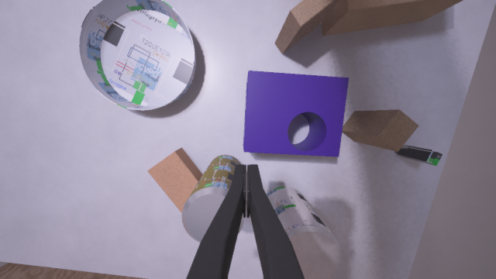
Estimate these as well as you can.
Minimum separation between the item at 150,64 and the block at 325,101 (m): 0.069 m
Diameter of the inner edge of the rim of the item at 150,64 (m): 0.137 m
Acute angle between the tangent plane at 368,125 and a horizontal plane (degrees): 90°
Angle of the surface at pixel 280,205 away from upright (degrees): 0°
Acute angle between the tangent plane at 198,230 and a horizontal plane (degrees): 0°
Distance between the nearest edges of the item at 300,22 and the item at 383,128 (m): 0.133 m
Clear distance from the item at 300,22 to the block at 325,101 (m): 0.039 m
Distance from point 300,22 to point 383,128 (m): 0.144 m
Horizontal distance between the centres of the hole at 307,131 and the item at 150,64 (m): 0.229 m
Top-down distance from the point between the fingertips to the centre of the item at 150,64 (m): 0.182 m
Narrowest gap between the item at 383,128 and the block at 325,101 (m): 0.028 m
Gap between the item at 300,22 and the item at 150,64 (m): 0.108 m
